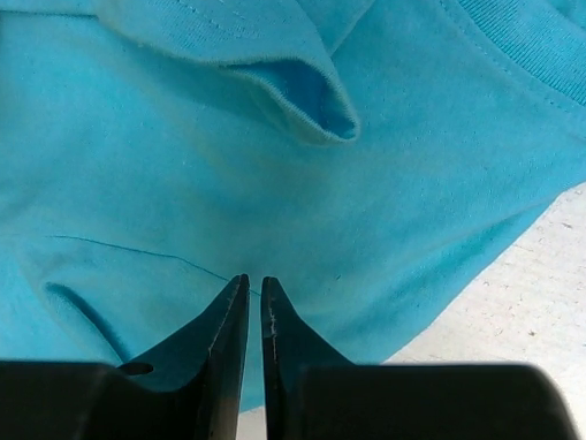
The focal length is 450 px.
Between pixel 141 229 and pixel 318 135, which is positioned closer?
pixel 318 135

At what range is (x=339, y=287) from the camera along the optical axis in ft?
0.553

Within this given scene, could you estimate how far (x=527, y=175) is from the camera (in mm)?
141

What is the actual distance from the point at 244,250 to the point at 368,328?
5.7cm

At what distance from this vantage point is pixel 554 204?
0.501ft

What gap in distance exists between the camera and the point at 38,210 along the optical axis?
167 millimetres

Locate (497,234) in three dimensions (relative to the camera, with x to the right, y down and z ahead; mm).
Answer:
(68, 5, 152)

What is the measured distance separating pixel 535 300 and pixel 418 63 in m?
0.096

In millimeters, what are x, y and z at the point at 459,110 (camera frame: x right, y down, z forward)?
(50, -33, 139)

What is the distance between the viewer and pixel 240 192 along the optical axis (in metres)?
0.157

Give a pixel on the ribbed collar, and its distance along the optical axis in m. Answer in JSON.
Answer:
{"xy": [526, 36], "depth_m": 0.130}

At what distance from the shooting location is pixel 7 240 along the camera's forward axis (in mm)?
177

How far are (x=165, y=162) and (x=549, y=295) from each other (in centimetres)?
14.6

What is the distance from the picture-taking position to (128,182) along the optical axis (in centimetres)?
16.0

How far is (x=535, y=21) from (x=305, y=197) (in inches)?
3.27

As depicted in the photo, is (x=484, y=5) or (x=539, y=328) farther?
(x=539, y=328)

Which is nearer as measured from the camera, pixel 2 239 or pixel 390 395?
pixel 390 395

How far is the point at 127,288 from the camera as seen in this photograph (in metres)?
0.176
